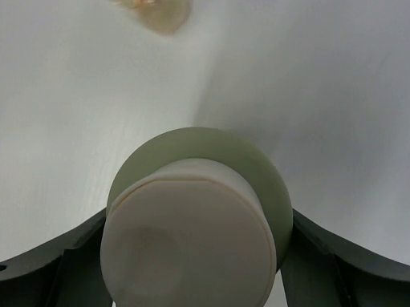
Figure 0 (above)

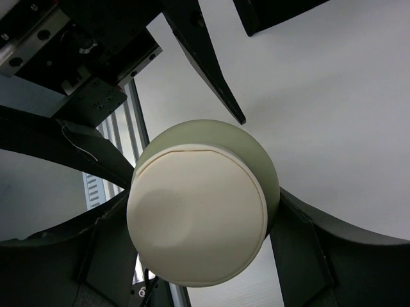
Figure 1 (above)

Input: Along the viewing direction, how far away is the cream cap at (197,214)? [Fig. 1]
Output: about 86 mm
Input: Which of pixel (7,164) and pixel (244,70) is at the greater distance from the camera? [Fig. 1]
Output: pixel (7,164)
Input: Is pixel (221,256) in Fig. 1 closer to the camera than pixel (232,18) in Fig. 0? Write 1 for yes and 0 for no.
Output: 1
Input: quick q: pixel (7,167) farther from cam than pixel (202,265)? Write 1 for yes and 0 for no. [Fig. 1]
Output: 1
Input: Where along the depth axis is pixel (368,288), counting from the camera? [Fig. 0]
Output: about 62 mm
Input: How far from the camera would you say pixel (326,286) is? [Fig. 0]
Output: about 83 mm
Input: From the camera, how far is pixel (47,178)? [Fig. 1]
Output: about 481 mm
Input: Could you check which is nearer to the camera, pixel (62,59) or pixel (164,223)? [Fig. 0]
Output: pixel (164,223)
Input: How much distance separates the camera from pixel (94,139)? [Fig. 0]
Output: about 274 mm
